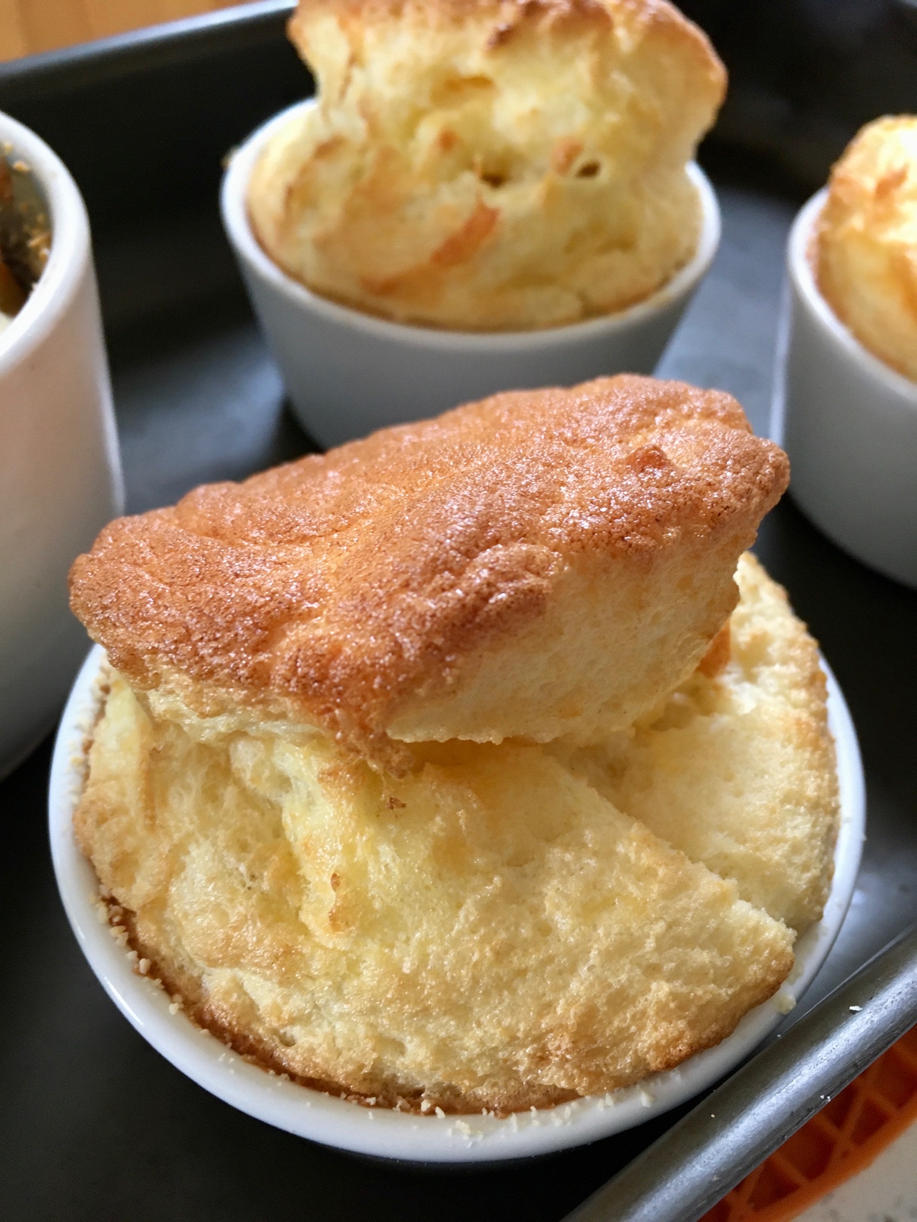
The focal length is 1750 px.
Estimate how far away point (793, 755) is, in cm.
21.3
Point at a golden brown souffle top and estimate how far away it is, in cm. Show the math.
Location: (413, 546)
Edge pixels: (95, 639), (771, 444)
Span in pixels = √((771 − 95)² + (639 − 444)²) = 704 px
Real span ≈ 7.8 cm
Distance from the camera = focal length × real span ÷ span in pixels = 1750 × 7.8 ÷ 704 = 19.4 cm
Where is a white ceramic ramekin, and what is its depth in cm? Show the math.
Location: (391, 1123)
Edge pixels: (98, 977), (777, 1019)
Span in pixels = √((777 − 98)² + (1019 − 977)²) = 680 px
Real span ≈ 7.6 cm
Distance from the camera = focal length × real span ÷ span in pixels = 1750 × 7.6 ÷ 680 = 19.6 cm
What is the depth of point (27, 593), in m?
0.23
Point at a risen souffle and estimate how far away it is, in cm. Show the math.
Location: (474, 882)
Edge pixels: (119, 913), (828, 852)
Span in pixels = √((828 − 119)² + (913 − 852)²) = 712 px
Real span ≈ 8.0 cm
Distance from the camera = focal length × real span ÷ span in pixels = 1750 × 8.0 ÷ 712 = 19.7 cm
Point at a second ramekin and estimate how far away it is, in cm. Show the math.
Location: (419, 358)
Edge pixels: (262, 325), (665, 340)
Span in pixels = √((665 − 262)² + (340 − 325)²) = 403 px
Real span ≈ 6.8 cm
Distance from the camera = focal length × real span ÷ span in pixels = 1750 × 6.8 ÷ 403 = 29.5 cm
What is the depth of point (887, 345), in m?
0.28
